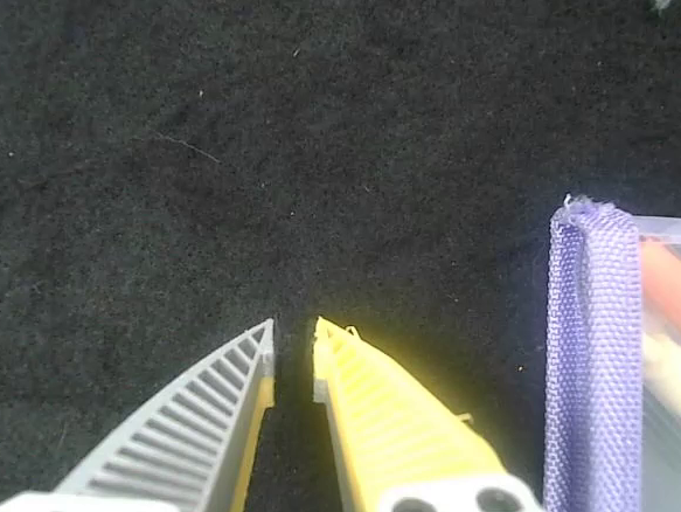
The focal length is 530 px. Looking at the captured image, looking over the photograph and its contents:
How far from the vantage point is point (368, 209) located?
15.4 centimetres

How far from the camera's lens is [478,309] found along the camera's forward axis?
0.487 feet

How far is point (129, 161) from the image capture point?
15.8cm

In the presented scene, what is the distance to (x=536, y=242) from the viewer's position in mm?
151

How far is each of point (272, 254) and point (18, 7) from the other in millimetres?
111

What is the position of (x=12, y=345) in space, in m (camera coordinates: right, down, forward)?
(-0.096, 0.026, 0.156)

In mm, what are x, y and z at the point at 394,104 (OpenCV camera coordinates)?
(16, -44, 156)

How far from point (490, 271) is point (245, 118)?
8.4cm

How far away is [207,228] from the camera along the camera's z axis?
6.14 inches

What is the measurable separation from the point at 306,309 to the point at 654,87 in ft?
0.381

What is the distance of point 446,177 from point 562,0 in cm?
6.1

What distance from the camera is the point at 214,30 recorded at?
16.0 cm

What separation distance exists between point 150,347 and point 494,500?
4.33 inches

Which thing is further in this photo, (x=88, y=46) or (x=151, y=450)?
(x=88, y=46)

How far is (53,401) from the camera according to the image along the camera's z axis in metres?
0.155

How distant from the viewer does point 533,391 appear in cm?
14.9

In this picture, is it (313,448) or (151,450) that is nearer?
(151,450)

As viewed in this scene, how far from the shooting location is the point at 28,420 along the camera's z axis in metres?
0.154

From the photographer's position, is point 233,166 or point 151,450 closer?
point 151,450

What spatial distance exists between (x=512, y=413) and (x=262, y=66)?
0.123 m

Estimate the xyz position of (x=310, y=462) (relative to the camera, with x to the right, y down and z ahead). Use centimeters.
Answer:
(-0.9, 5.8, 15.1)
